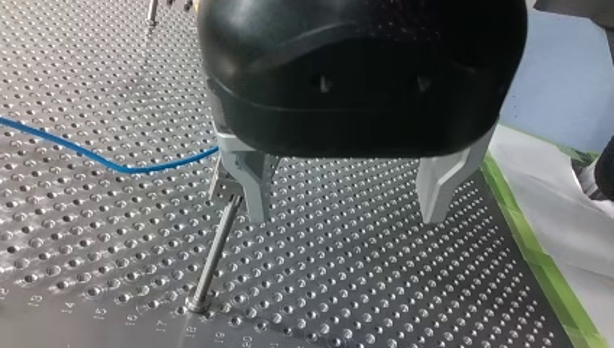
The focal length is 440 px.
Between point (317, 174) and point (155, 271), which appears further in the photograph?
point (317, 174)

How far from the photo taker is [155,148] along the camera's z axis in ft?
1.48

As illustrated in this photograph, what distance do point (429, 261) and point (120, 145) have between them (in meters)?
0.34

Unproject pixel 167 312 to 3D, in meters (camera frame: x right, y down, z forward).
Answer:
(-0.101, 0.091, 0.312)

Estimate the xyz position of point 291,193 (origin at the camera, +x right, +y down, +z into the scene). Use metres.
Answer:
(-0.020, 0.011, 0.475)

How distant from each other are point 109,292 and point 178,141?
0.21m

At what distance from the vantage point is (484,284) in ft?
1.53

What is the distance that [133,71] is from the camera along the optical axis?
21.66 inches

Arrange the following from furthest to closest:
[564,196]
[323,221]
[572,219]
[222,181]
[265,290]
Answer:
[564,196]
[572,219]
[323,221]
[265,290]
[222,181]

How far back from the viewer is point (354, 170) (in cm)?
55.8

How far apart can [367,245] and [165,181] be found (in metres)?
0.21

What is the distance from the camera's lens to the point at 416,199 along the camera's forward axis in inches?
21.81

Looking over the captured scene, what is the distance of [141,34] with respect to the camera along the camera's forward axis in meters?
0.64

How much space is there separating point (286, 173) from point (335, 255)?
0.408 ft

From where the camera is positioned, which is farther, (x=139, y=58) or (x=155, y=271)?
(x=139, y=58)

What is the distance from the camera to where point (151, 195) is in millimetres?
396

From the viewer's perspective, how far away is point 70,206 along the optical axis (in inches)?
13.92

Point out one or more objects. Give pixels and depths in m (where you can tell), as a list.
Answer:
- thin post (213, 254): 0.296 m
- blue cable (109, 164)
